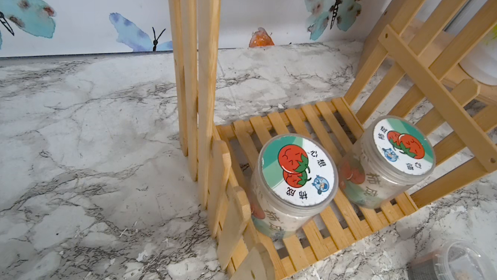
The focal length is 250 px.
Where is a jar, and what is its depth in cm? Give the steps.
Position in the image: (389, 160)
Opposite edges: (363, 134), (403, 191)
Size in pixels = sqrt((403 - 363)^2 + (191 - 134)^2) = 70 px
Real size: about 7.6 cm
Distance from the camera = focal length * real size / size in pixels = 250 * 7.6 / 70 = 27.1 cm
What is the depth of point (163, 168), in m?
0.336
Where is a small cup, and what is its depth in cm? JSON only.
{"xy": [454, 274], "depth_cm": 28.8}
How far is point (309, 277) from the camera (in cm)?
30.9
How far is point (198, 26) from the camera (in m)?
0.137
